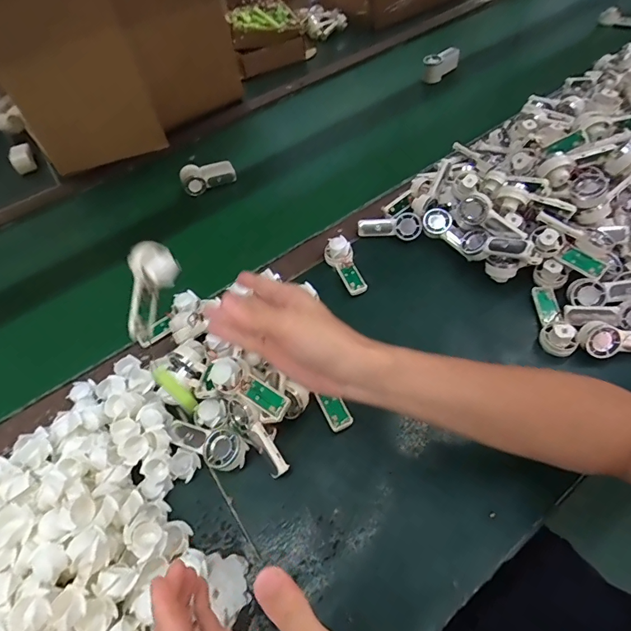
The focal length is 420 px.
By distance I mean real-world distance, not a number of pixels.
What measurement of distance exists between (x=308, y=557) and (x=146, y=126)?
0.767 meters

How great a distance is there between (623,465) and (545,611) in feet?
0.852

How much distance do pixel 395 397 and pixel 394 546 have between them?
170mm

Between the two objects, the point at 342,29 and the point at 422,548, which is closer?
the point at 422,548

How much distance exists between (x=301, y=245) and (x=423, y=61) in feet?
1.741

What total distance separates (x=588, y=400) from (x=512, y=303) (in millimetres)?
224

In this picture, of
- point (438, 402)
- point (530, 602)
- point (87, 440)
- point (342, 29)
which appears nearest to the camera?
point (438, 402)

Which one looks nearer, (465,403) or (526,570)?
(465,403)

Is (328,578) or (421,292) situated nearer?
(328,578)

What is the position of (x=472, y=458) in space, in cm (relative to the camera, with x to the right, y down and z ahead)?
(16.2, 14.6, 43.9)

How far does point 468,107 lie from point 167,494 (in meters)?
0.914

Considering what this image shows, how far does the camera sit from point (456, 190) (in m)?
0.592

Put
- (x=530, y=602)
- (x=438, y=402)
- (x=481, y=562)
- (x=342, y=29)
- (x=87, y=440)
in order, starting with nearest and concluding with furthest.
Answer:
(x=438, y=402), (x=481, y=562), (x=87, y=440), (x=530, y=602), (x=342, y=29)

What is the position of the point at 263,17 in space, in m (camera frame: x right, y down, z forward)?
(-0.123, -0.702, 0.944)

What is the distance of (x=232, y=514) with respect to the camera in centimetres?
43.6

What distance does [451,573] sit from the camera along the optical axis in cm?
39.5

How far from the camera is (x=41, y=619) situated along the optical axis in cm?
34.6

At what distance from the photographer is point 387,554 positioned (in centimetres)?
40.8

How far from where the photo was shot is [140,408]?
0.474 metres

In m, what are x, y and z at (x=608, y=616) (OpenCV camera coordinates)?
(0.311, 0.318, 0.463)

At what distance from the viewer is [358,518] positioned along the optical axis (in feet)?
1.395

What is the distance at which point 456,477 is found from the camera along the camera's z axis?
0.437 metres

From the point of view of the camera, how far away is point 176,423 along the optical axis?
1.569 feet
